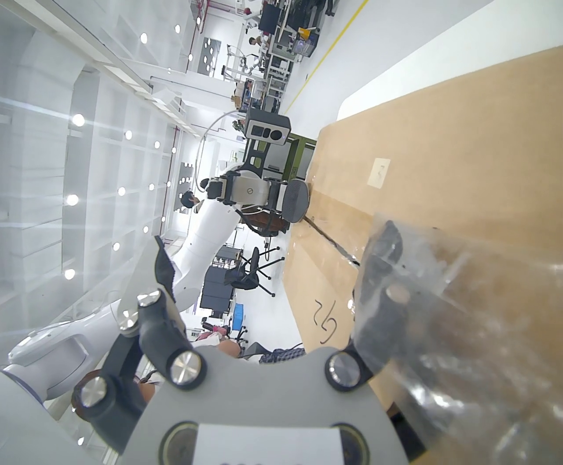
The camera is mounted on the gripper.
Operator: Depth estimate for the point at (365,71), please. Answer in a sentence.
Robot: Along the camera's viewing axis, the point at (365,71) is 178 cm out.
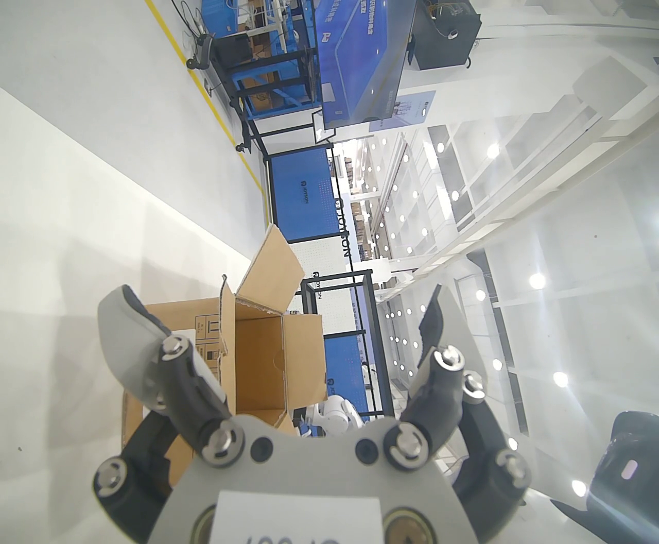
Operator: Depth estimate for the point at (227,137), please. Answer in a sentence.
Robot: Along the camera's viewing axis, the point at (227,137) is 249 cm out.
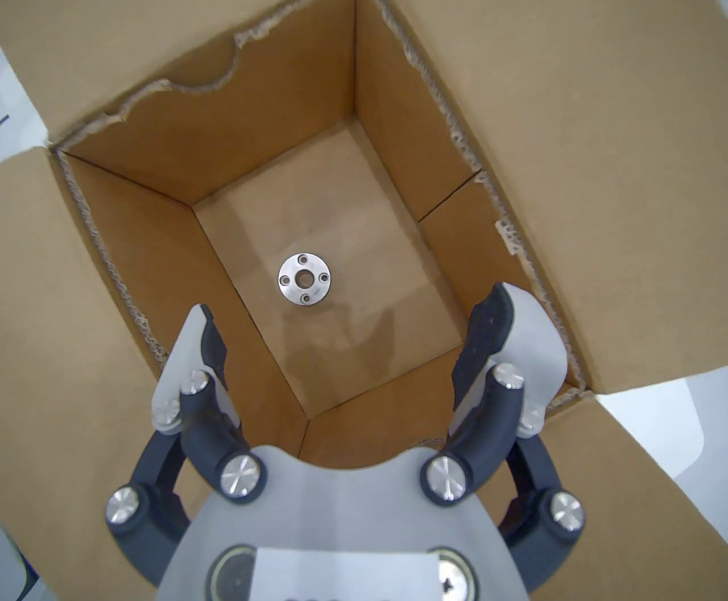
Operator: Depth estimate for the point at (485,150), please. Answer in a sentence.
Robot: Along the camera's viewing axis, the point at (485,150) is 15 cm out.
